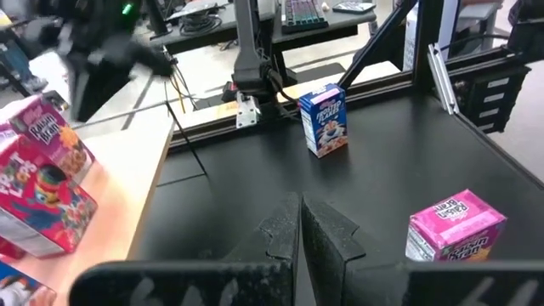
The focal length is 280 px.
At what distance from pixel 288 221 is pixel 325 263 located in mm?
15

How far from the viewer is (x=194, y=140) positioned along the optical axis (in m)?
0.663

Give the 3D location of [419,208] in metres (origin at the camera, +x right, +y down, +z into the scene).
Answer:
(0.218, 0.080, 0.411)

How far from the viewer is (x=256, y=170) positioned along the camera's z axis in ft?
1.819

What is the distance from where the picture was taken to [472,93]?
638 mm

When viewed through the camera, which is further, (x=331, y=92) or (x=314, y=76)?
(x=314, y=76)

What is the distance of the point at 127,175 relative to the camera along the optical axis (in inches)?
15.49

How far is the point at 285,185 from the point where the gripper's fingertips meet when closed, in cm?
40.0

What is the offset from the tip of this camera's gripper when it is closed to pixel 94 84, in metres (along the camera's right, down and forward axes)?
(-0.204, -0.096, 0.185)

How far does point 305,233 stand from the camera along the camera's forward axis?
0.091 meters

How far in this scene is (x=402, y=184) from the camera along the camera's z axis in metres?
0.450

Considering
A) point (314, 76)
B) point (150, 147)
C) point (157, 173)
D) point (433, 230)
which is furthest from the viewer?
point (314, 76)

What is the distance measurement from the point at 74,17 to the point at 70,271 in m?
0.262

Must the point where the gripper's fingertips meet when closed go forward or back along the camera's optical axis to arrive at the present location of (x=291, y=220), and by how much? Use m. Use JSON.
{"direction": "back", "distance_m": 0.032}

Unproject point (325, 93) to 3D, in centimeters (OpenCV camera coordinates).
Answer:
(8.8, -10.7, 48.0)

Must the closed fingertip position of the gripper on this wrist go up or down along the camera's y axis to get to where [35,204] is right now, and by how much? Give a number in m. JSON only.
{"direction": "down", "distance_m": 0.031}

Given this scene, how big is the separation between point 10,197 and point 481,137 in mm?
667

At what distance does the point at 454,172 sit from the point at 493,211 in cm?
20.9

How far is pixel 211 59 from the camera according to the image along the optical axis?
10.916 ft

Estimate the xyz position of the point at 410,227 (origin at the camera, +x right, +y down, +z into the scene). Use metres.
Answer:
(0.139, 0.074, 0.281)

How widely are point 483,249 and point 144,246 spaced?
486 millimetres

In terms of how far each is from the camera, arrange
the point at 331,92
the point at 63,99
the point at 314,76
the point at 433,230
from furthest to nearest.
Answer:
the point at 63,99 → the point at 314,76 → the point at 331,92 → the point at 433,230

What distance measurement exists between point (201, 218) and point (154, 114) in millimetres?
2511

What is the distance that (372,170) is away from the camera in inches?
19.14

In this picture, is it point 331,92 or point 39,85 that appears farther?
point 39,85

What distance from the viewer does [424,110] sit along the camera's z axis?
0.575m

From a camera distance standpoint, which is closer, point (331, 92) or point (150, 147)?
point (150, 147)
